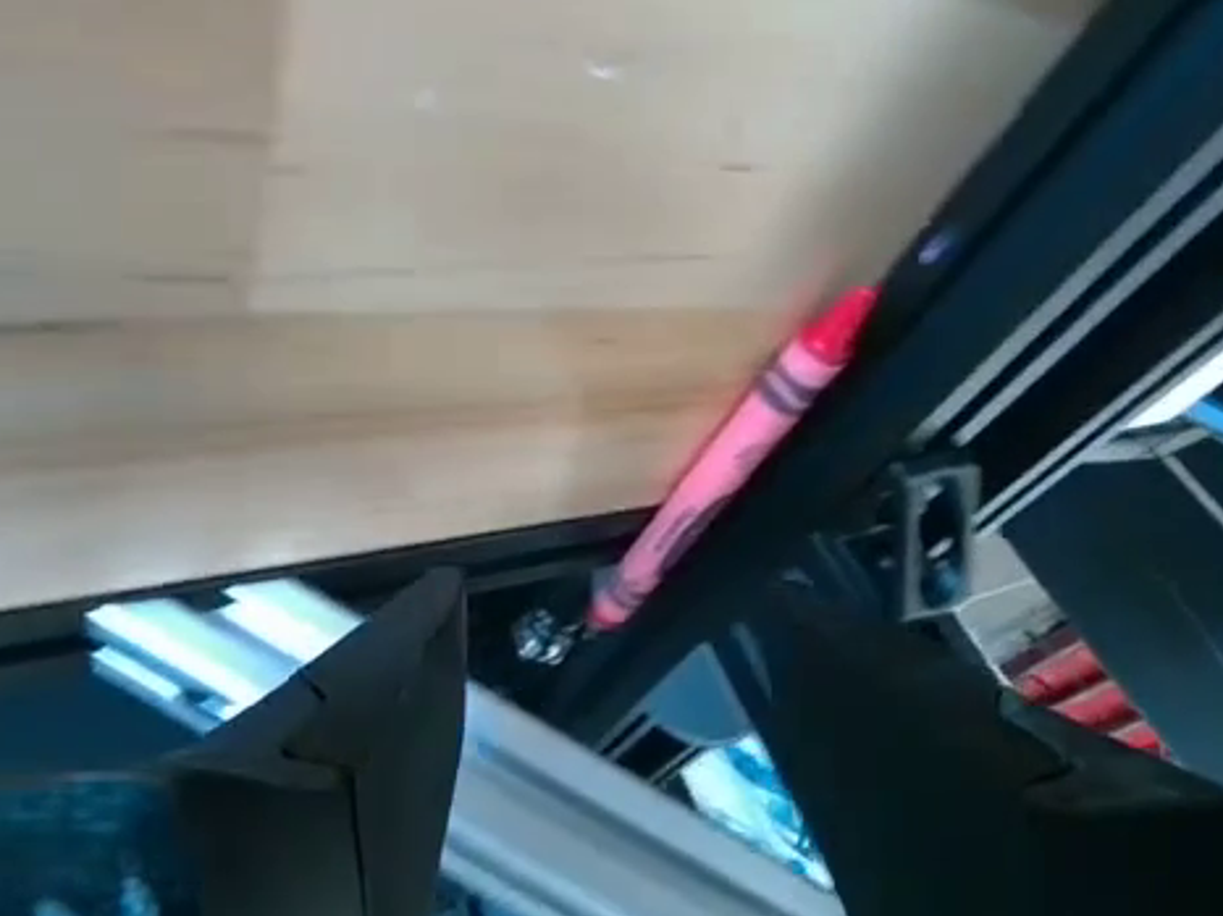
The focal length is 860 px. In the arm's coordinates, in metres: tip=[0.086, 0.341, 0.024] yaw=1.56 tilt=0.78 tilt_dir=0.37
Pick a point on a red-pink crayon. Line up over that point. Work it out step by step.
Red-pink crayon: at (736, 465)
Going straight down, the gripper lands at: (547, 403)
Error right in the image ~ 0.032 m
Error up in the image ~ -0.027 m
Image right, in the arm's axes = (cos(yaw), sin(yaw)) = (cos(1.56), sin(1.56)) = (0.011, 1.000)
Image up, in the arm's axes = (-sin(yaw), cos(yaw)) = (-1.000, 0.011)
Move = error right * image right + error up * image up = 0.032 * (0.011, 1.000) + (-0.027) * (-1.000, 0.011) = (0.027, 0.032) m
Target = tip + move = (0.086, 0.341) + (0.027, 0.032) = (0.113, 0.373) m
Length of the move = sqrt(0.027**2 + 0.032**2) = 0.042 m
Lined up already (within 0.02 m)? 0.042 >= 0.02, so no
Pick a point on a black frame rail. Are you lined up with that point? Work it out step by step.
Black frame rail: at (1014, 305)
Going straight down, the gripper lands at: (547, 403)
Error right in the image ~ 0.064 m
Error up in the image ~ 0.012 m
Image right, in the arm's axes = (cos(yaw), sin(yaw)) = (cos(1.56), sin(1.56)) = (0.011, 1.000)
Image up, in the arm's axes = (-sin(yaw), cos(yaw)) = (-1.000, 0.011)
Move = error right * image right + error up * image up = 0.064 * (0.011, 1.000) + 0.012 * (-1.000, 0.011) = (-0.011, 0.064) m
Target = tip + move = (0.086, 0.341) + (-0.011, 0.064) = (0.075, 0.405) m
Length of the move = sqrt((-0.011)**2 + 0.064**2) = 0.065 m
Lined up (within 0.02 m)? 0.065 >= 0.02, so no
